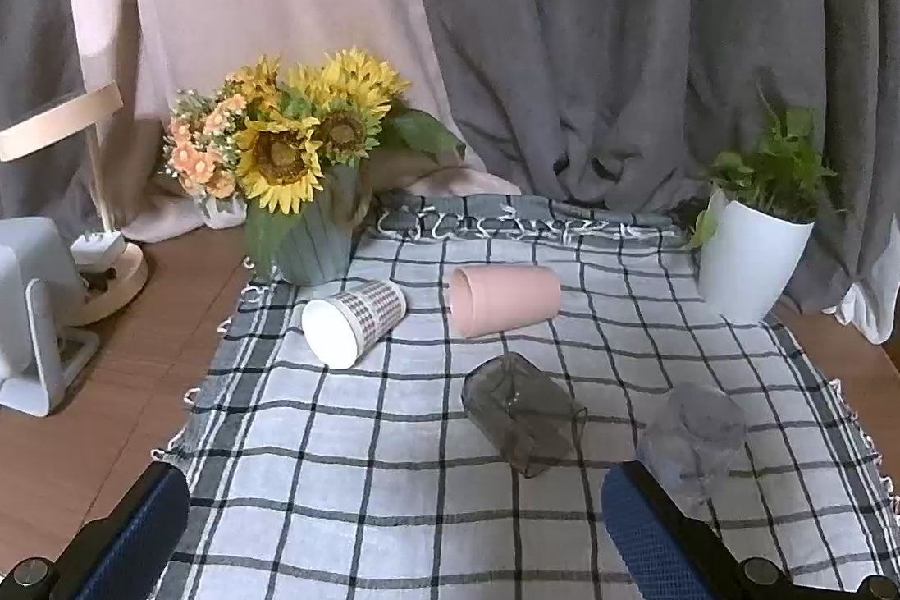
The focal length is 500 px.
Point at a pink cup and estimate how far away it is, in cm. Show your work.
Position in the image: (489, 296)
Endpoints: (449, 305), (559, 285)
Span in the image = sqrt((559 - 449)^2 + (305 - 285)^2) = 112 px
Physical span ≈ 12.1 cm
Distance from the camera = focal length * physical span / span in the image = 500 * 12.1 / 112 = 54.0 cm
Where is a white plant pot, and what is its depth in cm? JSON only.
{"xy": [753, 252], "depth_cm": 46.4}
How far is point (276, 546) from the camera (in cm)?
35.5
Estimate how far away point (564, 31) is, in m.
0.513
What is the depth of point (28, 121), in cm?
42.1
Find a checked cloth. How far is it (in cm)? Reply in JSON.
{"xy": [361, 567], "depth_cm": 34.1}
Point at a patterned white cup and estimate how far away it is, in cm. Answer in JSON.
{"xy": [348, 322], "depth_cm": 47.1}
